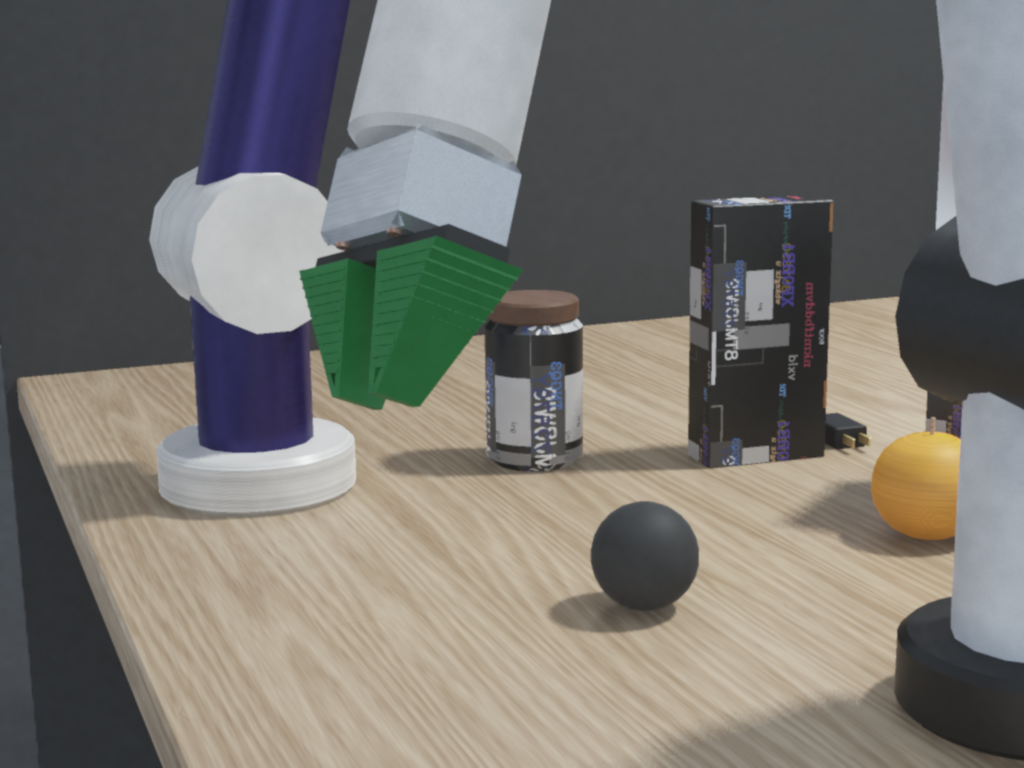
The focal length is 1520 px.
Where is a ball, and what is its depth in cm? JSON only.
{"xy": [644, 555], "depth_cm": 76.7}
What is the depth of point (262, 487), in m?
0.954
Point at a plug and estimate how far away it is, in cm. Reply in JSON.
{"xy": [845, 432], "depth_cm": 109.2}
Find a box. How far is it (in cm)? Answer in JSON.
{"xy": [759, 329], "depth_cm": 103.9}
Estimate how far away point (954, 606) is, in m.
0.669
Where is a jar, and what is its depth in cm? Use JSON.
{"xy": [534, 381], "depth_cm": 102.9}
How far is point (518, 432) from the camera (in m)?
1.039
